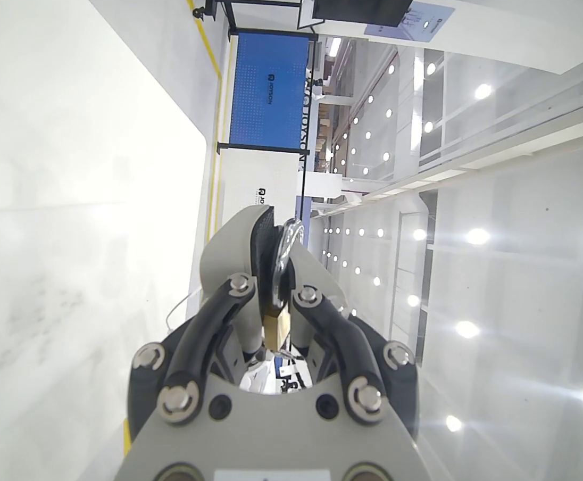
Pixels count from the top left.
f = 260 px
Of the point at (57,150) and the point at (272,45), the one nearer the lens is the point at (57,150).
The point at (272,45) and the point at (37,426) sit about 4.16 m from each other.
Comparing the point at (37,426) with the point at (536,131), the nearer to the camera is the point at (37,426).
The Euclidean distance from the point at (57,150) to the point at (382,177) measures 7.33 m.
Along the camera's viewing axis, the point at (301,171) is 3.58 m out.
